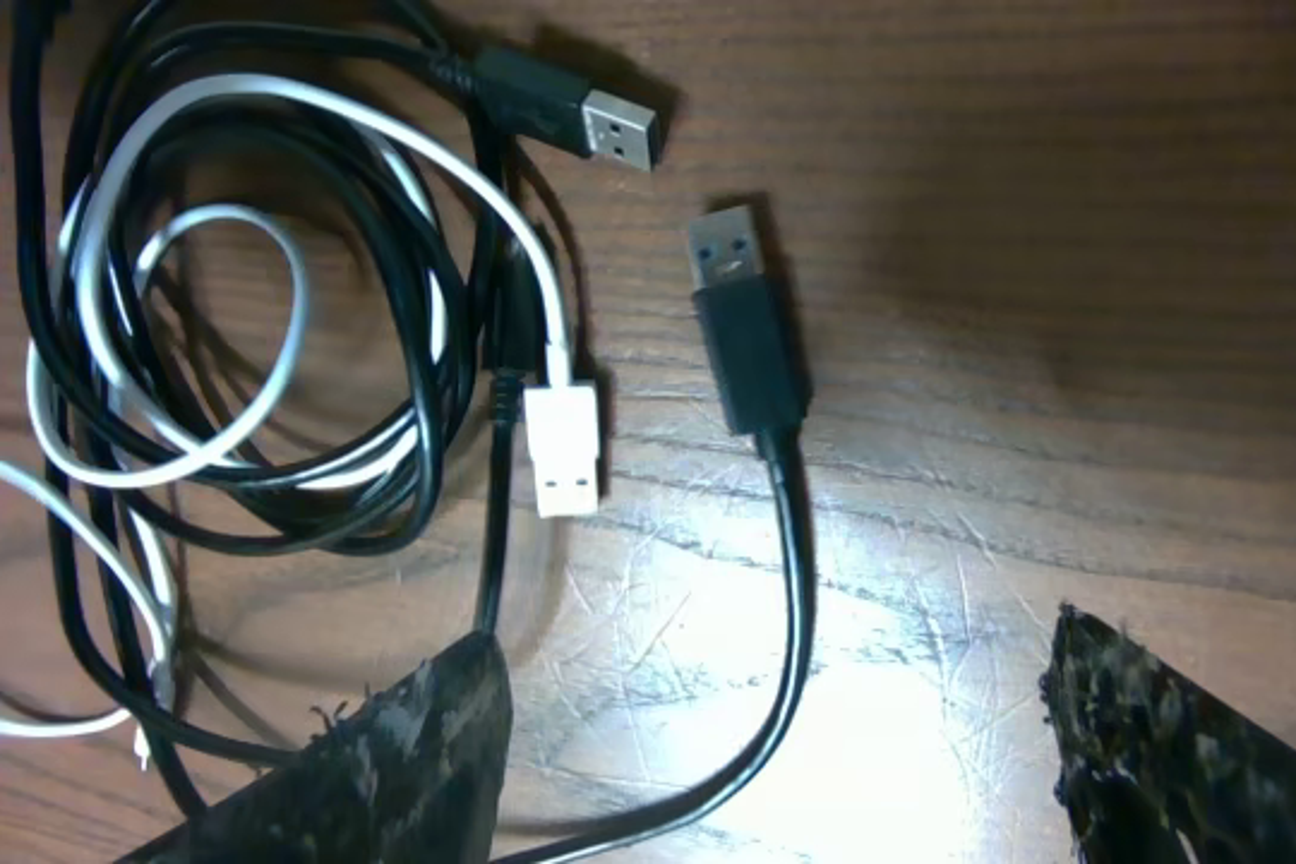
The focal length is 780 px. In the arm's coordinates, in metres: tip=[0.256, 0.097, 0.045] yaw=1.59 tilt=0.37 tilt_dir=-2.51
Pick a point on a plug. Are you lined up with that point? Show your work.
Plug: at (560, 406)
Where the gripper would land: (824, 573)
Error right in the picture ≈ -0.050 m
Error up in the picture ≈ 0.032 m
Picture right, in the arm's axes = (cos(yaw), sin(yaw)) = (cos(1.59), sin(1.59)) = (-0.019, 1.000)
Picture up, in the arm's axes = (-sin(yaw), cos(yaw)) = (-1.000, -0.019)
Move = error right * picture right + error up * picture up = -0.050 * (-0.019, 1.000) + 0.032 * (-1.000, -0.019) = (-0.031, -0.051) m
Target = tip + move = (0.256, 0.097) + (-0.031, -0.051) = (0.225, 0.046) m
Length of the move = sqrt((-0.031)^2 + (-0.051)^2) = 0.060 m
Lined up (within 0.02 m)? 0.060 >= 0.02, so no
